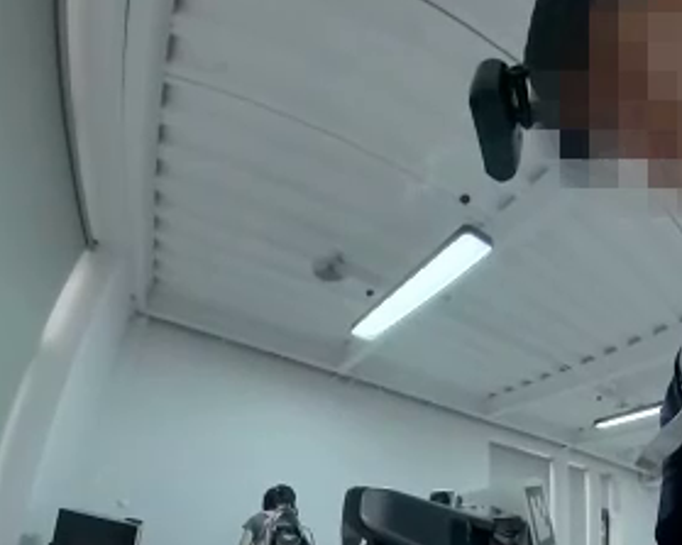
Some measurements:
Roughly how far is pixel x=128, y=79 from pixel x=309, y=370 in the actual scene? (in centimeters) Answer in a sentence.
As the crow flies, pixel x=128, y=79 to pixel x=309, y=370 is 279.6 cm.
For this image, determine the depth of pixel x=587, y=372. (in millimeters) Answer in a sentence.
The distance between the lens and pixel x=587, y=372 is 2971 mm.
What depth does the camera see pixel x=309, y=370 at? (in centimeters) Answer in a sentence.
Relative to the camera, pixel x=309, y=370 sits at a depth of 351.4 cm.
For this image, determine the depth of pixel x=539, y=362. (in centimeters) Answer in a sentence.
Seen from the camera, pixel x=539, y=362 lies at a depth of 314.5 cm.
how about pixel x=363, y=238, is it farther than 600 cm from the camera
Nope.
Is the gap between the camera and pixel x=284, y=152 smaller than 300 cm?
Yep.
